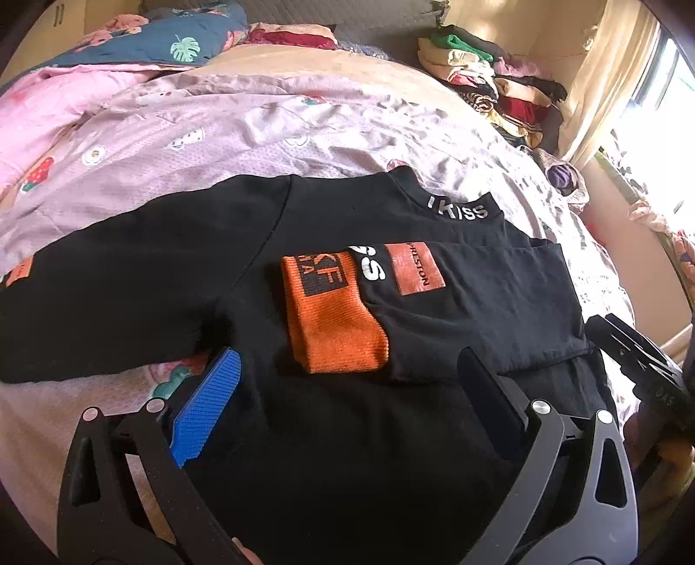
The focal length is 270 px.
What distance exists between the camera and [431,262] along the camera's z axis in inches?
8.55

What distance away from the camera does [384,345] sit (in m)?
0.148

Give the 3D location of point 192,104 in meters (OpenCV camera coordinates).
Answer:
(-0.249, -0.278, 0.312)

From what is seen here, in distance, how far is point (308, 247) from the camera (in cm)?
19.4

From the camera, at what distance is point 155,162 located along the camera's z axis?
215 millimetres

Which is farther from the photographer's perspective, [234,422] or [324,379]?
[324,379]

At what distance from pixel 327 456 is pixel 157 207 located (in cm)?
21.5

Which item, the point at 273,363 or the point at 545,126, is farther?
the point at 545,126

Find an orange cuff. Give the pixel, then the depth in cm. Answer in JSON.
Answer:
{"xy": [332, 324], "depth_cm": 16.2}

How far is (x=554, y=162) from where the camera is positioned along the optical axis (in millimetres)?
1124

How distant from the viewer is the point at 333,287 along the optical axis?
6.98 inches

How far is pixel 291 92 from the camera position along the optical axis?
393 millimetres

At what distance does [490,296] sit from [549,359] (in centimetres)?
9.3

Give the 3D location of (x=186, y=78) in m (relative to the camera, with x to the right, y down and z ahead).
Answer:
(-0.329, -0.405, 0.357)

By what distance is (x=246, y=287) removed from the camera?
0.518 feet

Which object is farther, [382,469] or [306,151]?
[306,151]

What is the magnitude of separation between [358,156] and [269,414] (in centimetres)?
29.0

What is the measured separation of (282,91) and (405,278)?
410 millimetres
